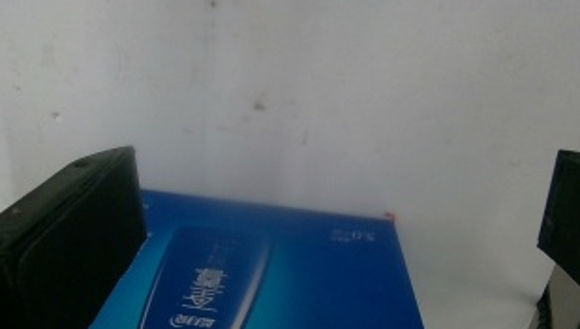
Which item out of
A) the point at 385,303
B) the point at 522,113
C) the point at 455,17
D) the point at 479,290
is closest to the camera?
the point at 385,303

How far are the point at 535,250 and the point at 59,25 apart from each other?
0.400 meters

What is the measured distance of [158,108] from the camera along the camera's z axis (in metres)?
0.297

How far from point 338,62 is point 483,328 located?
0.895 feet

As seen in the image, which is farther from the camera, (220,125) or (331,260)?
(220,125)

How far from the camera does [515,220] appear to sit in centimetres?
32.0

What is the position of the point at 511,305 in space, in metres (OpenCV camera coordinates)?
(0.194, 0.123, 0.354)

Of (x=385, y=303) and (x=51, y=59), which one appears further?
(x=51, y=59)

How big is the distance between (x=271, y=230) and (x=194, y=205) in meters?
0.064

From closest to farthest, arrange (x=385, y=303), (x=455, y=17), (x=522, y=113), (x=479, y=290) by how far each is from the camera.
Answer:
(x=385, y=303) < (x=455, y=17) < (x=522, y=113) < (x=479, y=290)

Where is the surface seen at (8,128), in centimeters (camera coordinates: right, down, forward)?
(-21.3, -2.7, 31.1)

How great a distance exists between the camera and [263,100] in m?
0.291

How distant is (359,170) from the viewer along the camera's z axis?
1.015ft

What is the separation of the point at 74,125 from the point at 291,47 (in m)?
0.173

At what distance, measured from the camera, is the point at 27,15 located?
0.905ft

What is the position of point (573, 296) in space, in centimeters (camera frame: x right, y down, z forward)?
(79.5, 36.9, 113.0)

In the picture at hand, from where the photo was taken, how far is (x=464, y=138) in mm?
294

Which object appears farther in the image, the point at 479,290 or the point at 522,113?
the point at 479,290

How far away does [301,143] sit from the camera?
11.92 inches

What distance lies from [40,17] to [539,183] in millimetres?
380

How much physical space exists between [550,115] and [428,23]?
113mm

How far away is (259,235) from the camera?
11.22 inches

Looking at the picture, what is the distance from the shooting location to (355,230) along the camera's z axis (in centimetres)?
30.4
